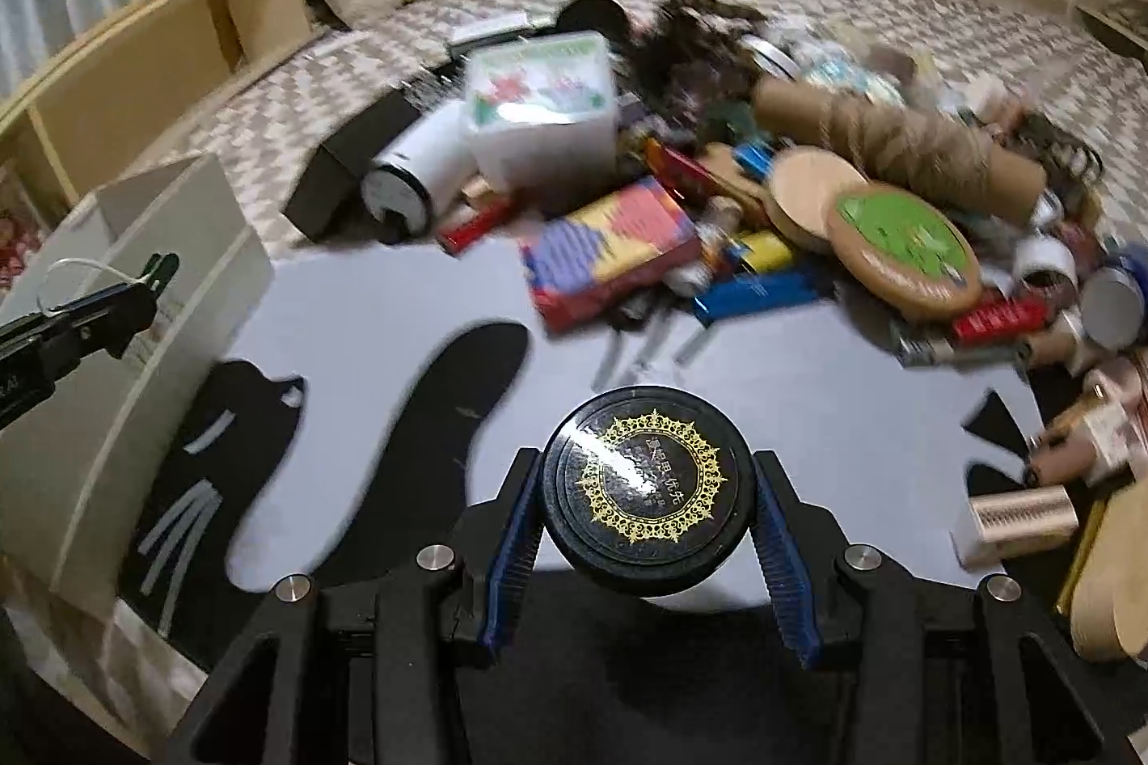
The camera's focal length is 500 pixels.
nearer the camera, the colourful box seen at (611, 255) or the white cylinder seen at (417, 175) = The colourful box
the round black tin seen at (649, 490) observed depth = 10.2 centimetres
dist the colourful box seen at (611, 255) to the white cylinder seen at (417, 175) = 16.0 centimetres
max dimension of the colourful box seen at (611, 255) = 8.9 centimetres
